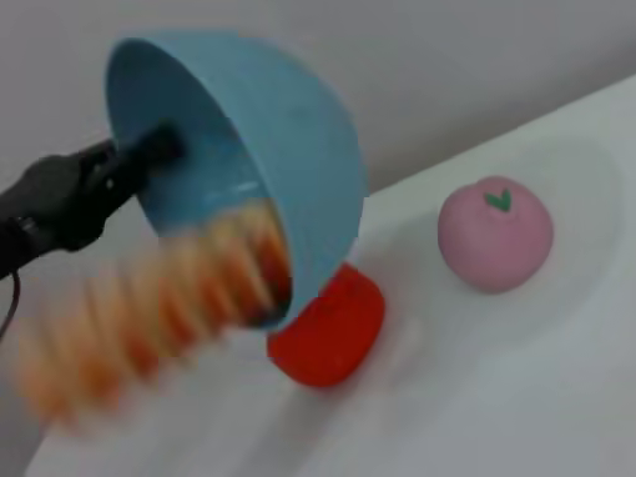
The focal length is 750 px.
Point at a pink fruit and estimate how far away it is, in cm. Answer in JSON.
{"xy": [495, 226], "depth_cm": 42.9}
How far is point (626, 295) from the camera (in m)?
0.376
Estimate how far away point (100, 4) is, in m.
0.553
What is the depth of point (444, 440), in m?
0.399
